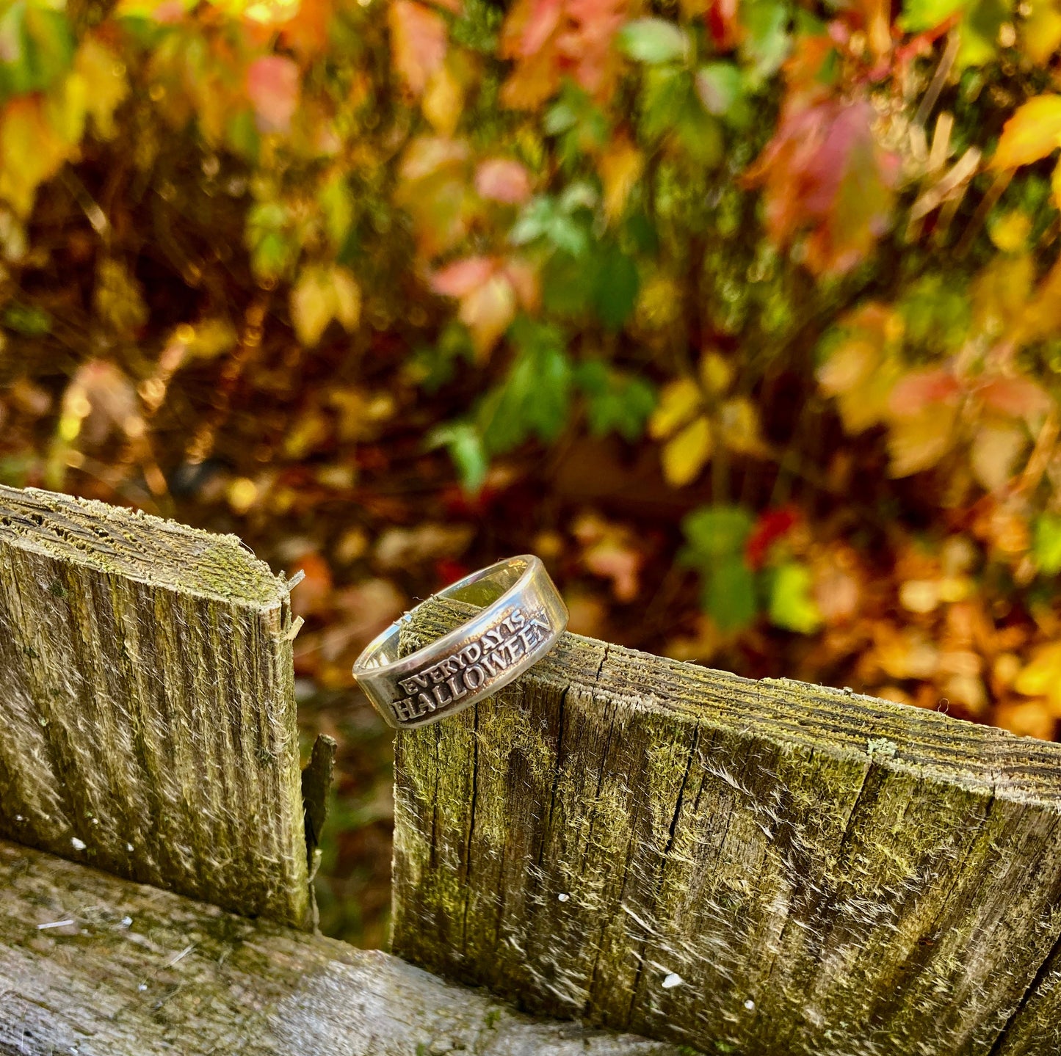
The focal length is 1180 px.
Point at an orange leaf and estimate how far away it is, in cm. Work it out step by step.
Pixel: (488, 312)
Opposite edges: (479, 357), (500, 274)
Size in pixels = √((500 - 479)² + (357 - 274)²) = 86 px
Actual size ≈ 3.7 cm
Depth = focal length × actual size / size in pixels = 1180 × 3.7 / 86 = 50.8 cm
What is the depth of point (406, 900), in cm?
34.0
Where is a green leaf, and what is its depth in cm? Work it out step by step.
Pixel: (529, 390)
Opposite edges: (505, 450), (554, 326)
Size in pixels = √((554 - 505)² + (450 - 326)²) = 133 px
Actual size ≈ 6.3 cm
Depth = focal length × actual size / size in pixels = 1180 × 6.3 / 133 = 55.9 cm
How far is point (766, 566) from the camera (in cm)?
61.7
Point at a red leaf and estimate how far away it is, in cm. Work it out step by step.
Pixel: (827, 181)
Opposite edges: (819, 103), (836, 273)
Size in pixels = √((836 - 819)² + (273 - 103)²) = 171 px
Actual size ≈ 5.6 cm
Depth = focal length × actual size / size in pixels = 1180 × 5.6 / 171 = 38.6 cm
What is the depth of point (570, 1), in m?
0.41
